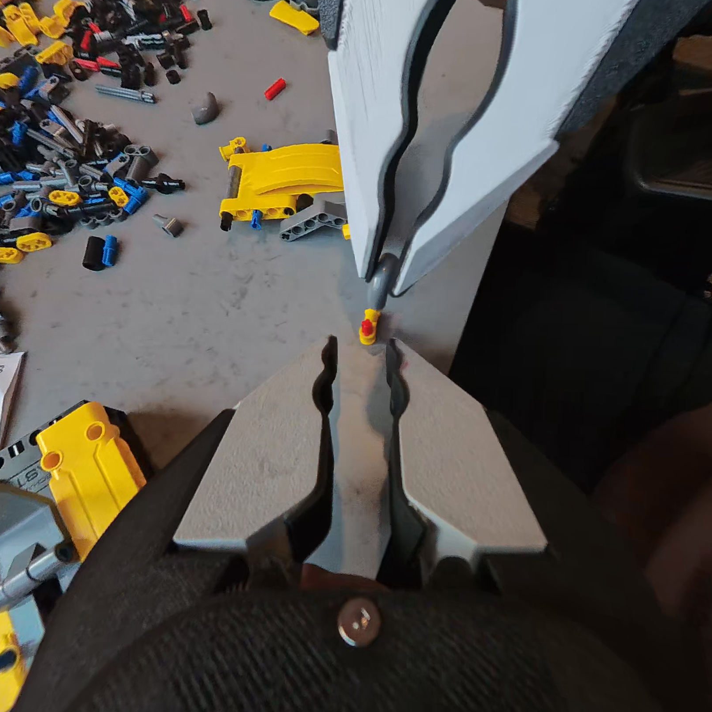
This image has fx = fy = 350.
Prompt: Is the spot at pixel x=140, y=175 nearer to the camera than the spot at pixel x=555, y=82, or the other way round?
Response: the spot at pixel x=555, y=82

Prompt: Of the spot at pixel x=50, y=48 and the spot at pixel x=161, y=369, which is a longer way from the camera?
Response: the spot at pixel x=50, y=48

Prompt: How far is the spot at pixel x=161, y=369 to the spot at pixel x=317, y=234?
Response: approx. 104 millimetres

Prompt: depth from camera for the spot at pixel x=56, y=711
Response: approx. 43 millimetres

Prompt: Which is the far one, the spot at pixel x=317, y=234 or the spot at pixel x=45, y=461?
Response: the spot at pixel x=317, y=234

